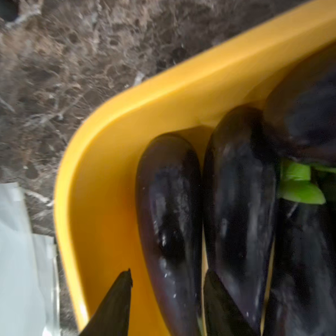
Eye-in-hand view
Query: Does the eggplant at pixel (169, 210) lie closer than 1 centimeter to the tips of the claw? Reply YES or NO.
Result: NO
